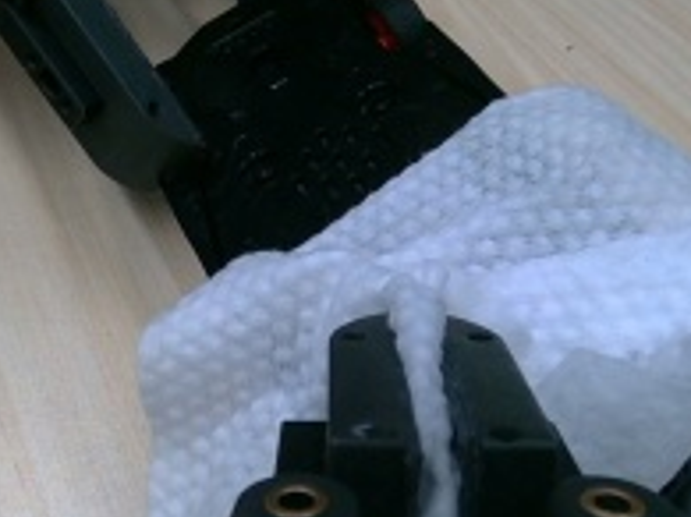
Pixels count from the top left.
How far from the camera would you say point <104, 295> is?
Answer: 6.7 inches
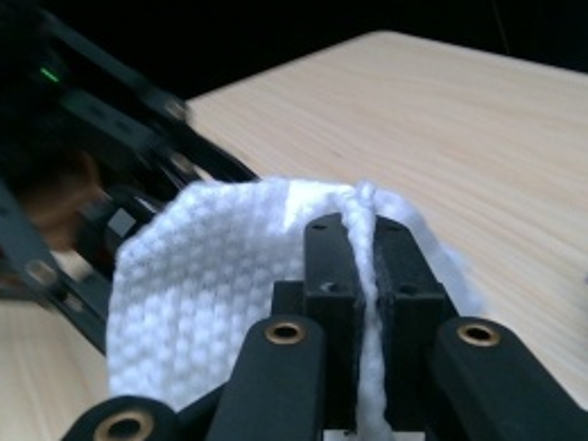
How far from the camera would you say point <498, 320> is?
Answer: 9.8 inches
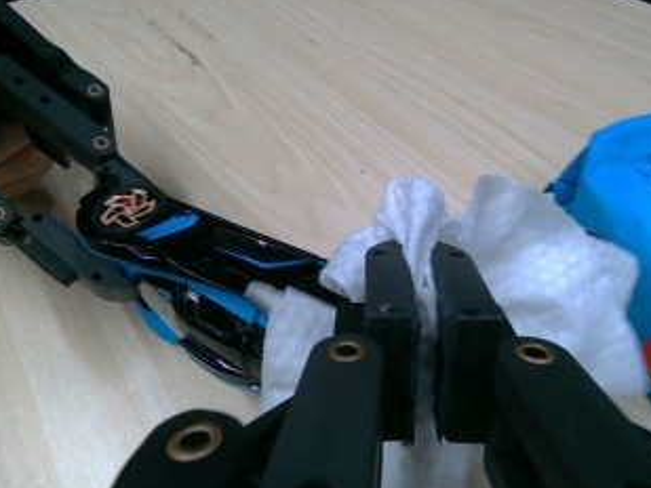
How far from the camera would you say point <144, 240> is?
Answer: 5.6 inches
